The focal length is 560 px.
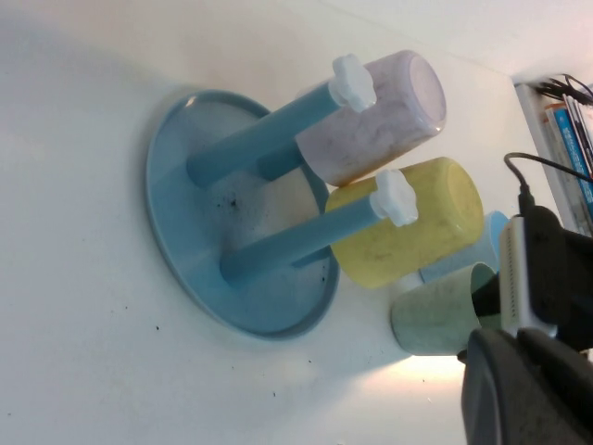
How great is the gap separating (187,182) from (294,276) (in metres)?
0.112

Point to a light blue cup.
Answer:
[468, 251]

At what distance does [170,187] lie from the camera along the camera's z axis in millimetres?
367

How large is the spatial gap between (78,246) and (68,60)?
0.120 meters

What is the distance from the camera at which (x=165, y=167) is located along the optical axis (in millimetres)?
370

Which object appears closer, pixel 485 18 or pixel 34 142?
pixel 34 142

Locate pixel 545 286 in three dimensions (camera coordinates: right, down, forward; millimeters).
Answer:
(150, 33, 336)

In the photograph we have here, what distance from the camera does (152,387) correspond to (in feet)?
1.047

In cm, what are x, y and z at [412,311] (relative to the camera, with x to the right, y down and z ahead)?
(10.5, 7.2, 49.5)

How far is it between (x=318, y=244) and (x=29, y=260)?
6.27 inches

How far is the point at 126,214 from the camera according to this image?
1.125ft

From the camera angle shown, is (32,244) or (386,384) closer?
(32,244)

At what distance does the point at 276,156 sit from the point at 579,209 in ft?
2.840

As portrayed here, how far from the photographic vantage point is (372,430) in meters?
0.449

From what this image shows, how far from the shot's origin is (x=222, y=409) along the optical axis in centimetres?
34.9

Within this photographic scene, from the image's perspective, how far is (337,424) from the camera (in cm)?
42.2

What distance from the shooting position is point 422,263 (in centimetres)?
37.5

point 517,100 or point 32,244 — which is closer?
point 32,244
